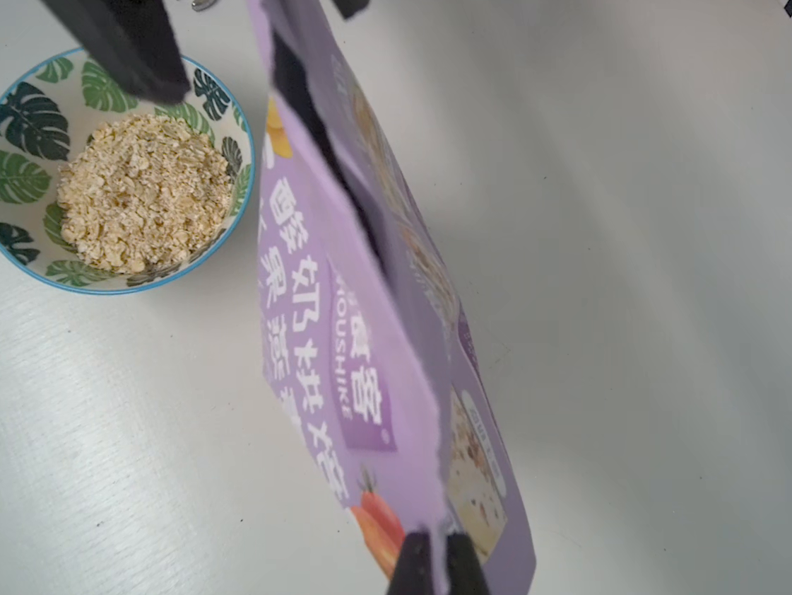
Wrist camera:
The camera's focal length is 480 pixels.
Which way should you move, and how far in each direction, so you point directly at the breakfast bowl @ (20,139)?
Jog 0.205m to the left and 0.043m up.
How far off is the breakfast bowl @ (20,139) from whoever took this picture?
Depth: 0.232m.
